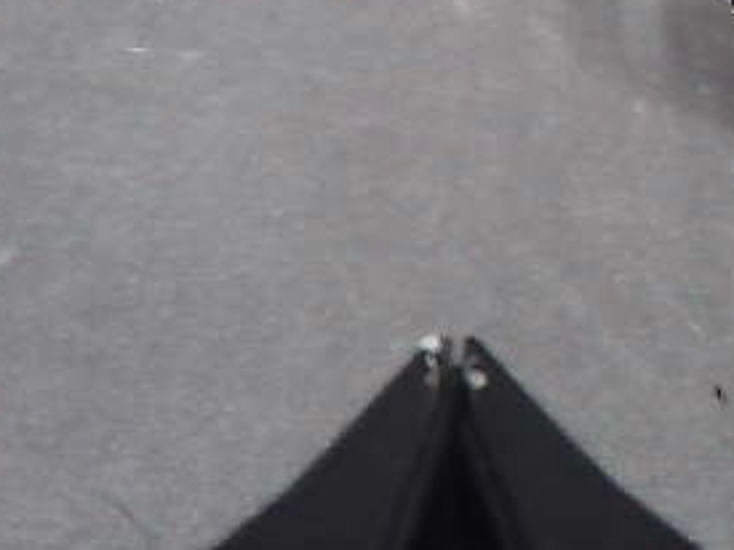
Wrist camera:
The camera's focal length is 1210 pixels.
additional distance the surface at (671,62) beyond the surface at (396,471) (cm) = 33.4
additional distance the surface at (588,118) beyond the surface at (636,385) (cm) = 9.4
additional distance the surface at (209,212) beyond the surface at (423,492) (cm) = 24.3
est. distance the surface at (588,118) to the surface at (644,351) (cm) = 11.1
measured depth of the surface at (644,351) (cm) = 31.6
